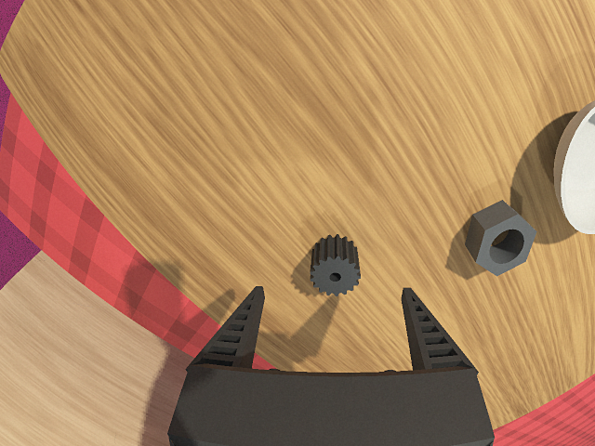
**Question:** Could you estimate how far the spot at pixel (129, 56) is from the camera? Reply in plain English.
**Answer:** The camera is separated from the spot at pixel (129, 56) by 14.8 cm.

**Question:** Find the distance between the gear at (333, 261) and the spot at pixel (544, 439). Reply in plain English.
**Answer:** The distance separating the gear at (333, 261) and the spot at pixel (544, 439) is roughly 60.5 cm.

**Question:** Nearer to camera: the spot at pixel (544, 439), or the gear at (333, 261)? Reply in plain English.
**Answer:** The spot at pixel (544, 439) and the gear at (333, 261) differ in depth, and the closer of them is the gear at (333, 261).

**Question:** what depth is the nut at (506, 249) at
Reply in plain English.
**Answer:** Measured from the camera, the nut at (506, 249) is 17.3 cm away.

